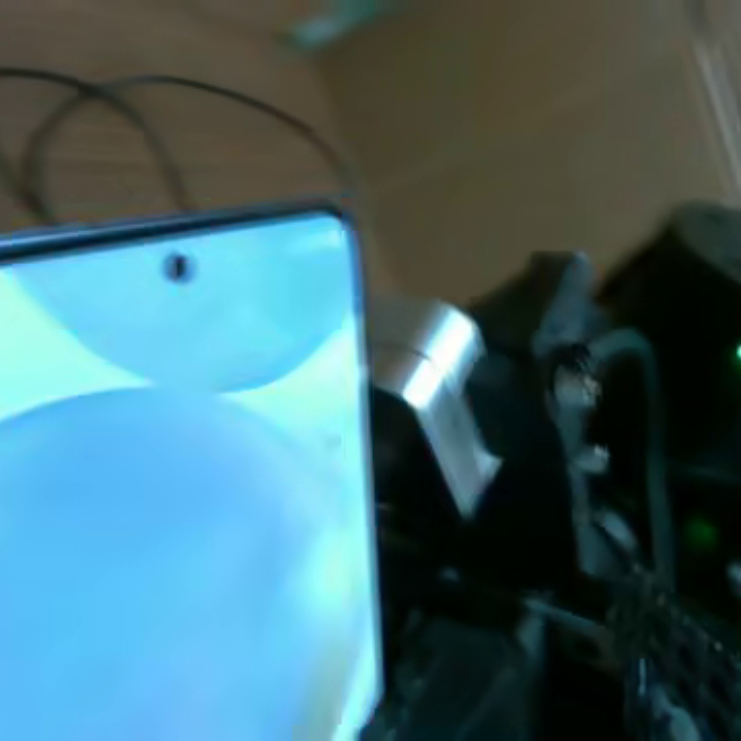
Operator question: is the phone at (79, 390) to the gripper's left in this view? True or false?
true
